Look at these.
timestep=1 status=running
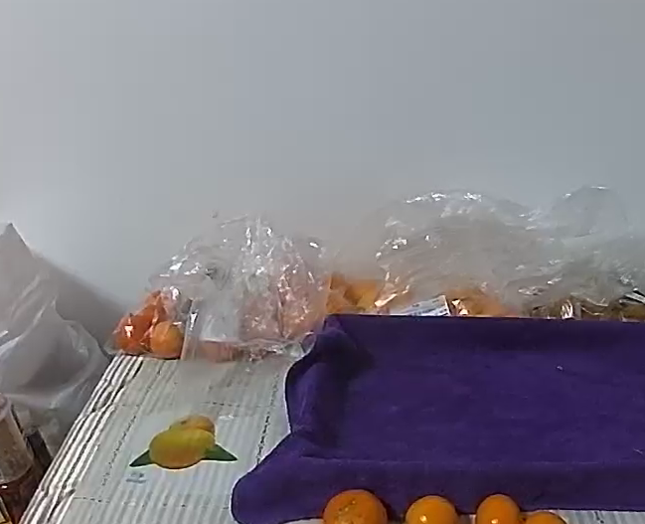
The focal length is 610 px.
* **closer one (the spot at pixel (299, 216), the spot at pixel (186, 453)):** The spot at pixel (186, 453)
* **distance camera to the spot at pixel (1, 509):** 0.582 meters
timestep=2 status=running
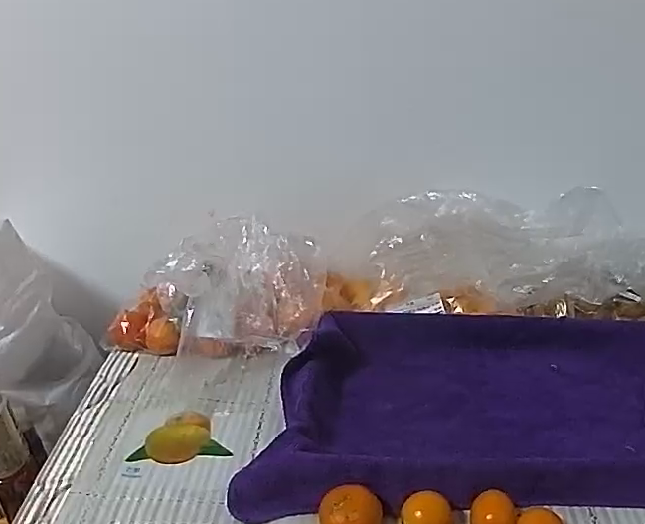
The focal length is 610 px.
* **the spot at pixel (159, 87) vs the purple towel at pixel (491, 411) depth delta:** 0.168 meters
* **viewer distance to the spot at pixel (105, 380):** 0.571 meters
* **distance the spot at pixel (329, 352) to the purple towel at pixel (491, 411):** 0.147 meters
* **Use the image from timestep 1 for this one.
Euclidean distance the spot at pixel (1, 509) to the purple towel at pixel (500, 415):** 0.546 meters
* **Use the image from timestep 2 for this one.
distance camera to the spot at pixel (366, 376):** 0.541 meters
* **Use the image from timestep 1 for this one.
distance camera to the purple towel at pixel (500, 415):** 0.474 meters
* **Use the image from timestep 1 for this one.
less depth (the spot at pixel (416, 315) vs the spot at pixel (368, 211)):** The spot at pixel (416, 315)
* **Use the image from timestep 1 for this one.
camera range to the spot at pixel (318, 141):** 0.651 meters
